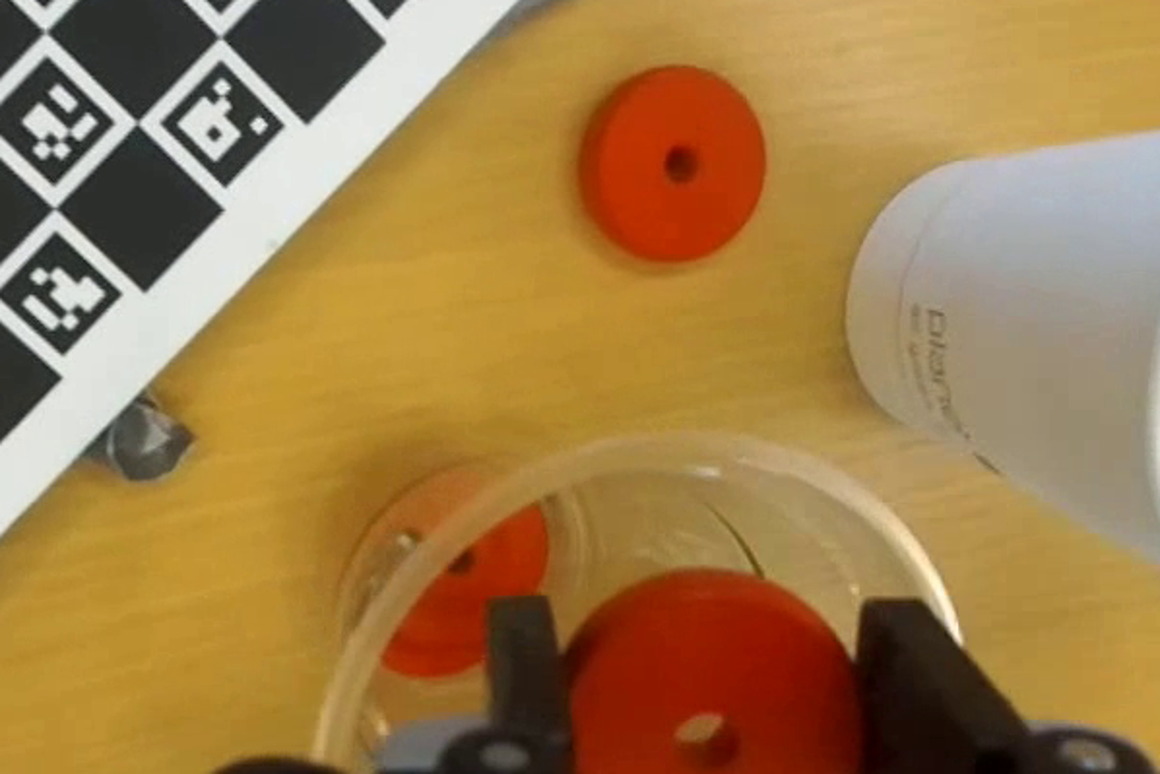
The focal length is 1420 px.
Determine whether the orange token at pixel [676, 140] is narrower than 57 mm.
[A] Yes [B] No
[A] Yes
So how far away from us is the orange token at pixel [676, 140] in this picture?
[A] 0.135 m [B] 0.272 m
[B] 0.272 m
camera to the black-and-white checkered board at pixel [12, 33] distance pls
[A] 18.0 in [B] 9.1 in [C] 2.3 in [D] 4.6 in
[B] 9.1 in
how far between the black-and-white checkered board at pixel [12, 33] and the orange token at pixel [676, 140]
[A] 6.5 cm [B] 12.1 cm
[B] 12.1 cm
